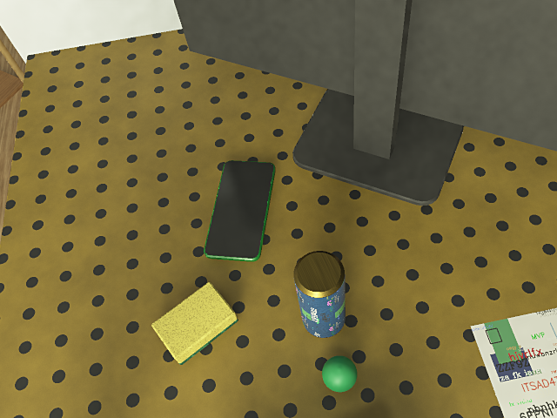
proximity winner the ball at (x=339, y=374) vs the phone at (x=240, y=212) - The ball.
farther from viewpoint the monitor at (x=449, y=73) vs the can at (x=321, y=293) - The monitor.
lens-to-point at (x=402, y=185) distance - 75.1 cm.
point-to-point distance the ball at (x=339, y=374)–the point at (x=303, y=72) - 39.9 cm.
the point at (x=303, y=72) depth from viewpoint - 74.8 cm.
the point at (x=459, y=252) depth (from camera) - 69.9 cm.
